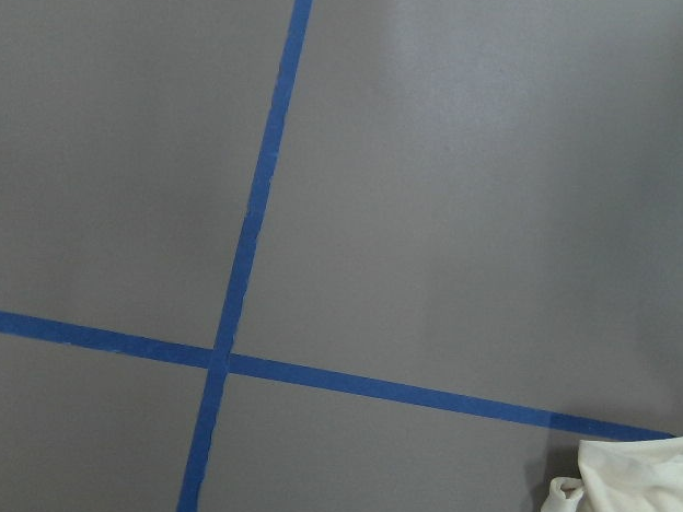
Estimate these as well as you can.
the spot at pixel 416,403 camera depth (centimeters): 29
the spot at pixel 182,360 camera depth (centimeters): 25
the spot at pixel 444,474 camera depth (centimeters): 29
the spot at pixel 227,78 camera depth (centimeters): 28
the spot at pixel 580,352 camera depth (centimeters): 32
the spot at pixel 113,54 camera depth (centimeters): 26
